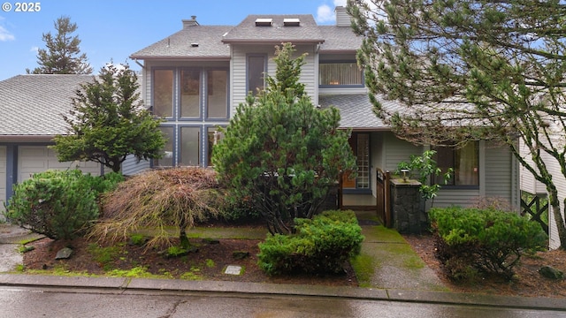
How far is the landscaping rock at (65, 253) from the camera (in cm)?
572.3
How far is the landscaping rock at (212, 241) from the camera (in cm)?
667.4
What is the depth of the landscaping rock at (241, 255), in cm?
589.1
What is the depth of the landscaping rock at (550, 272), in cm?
514.1
